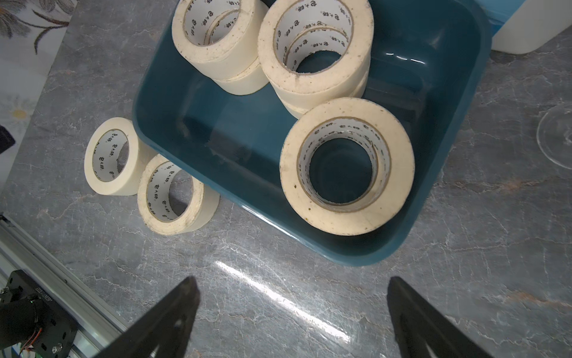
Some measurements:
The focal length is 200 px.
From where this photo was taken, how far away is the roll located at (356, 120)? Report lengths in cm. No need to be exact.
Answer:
18 cm
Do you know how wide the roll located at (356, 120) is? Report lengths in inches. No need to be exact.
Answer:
4 in
